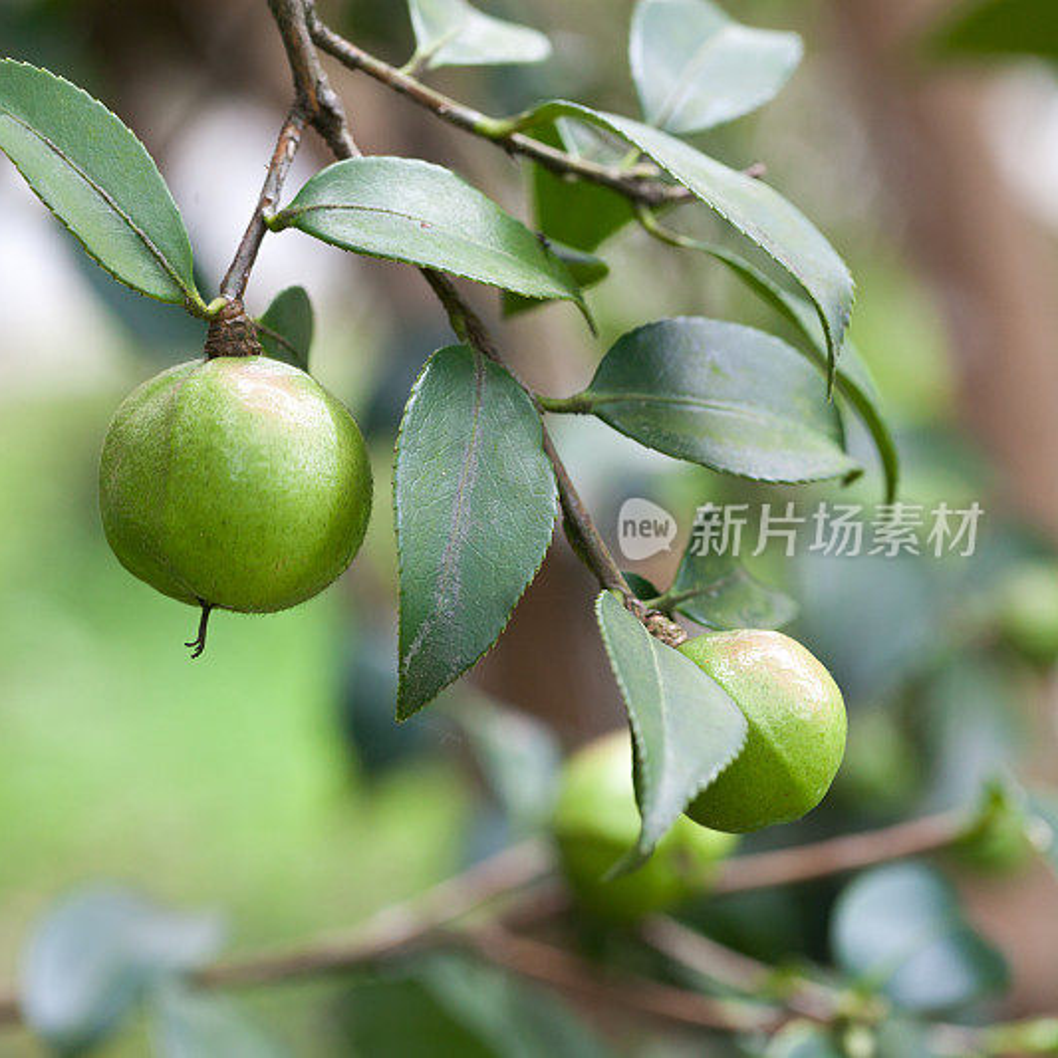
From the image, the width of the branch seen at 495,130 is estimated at 0.3 cm.
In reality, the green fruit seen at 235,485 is 3.3 cm wide.
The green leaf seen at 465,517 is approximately 1.8 cm in width.
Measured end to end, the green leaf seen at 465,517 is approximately 4.2 cm.
